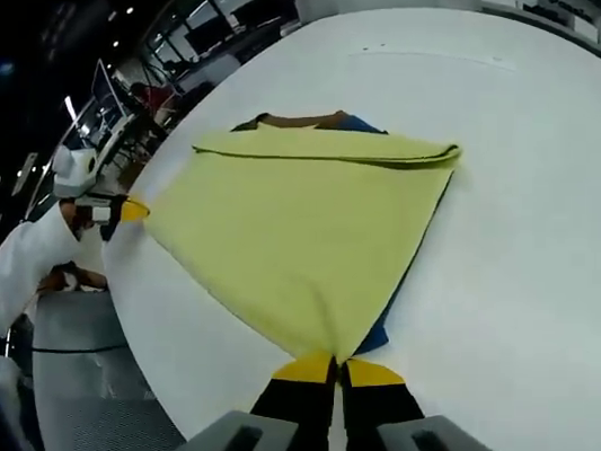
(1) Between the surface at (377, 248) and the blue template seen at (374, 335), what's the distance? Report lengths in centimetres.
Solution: 5.0 cm
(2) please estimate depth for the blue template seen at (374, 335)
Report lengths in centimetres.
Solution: 11.3 cm
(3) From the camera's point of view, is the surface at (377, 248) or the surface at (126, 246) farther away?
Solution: the surface at (126, 246)
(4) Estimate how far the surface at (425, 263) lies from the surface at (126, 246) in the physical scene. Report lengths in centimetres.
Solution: 44.9 cm
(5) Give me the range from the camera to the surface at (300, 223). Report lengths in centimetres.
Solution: 16.6 cm
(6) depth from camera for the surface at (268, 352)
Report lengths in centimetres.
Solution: 14.0 cm
